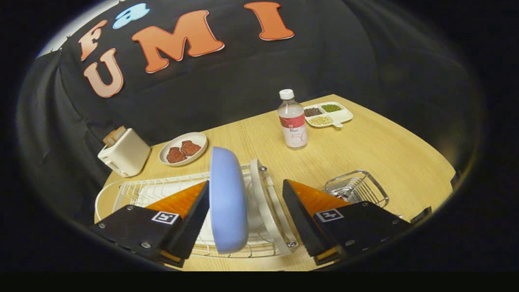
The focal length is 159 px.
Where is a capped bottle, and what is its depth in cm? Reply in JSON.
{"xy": [292, 120], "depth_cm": 33.3}
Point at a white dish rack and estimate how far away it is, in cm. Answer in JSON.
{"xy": [144, 190], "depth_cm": 37.3}
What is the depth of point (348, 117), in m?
0.409
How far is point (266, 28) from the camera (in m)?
0.479
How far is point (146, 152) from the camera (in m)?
0.562
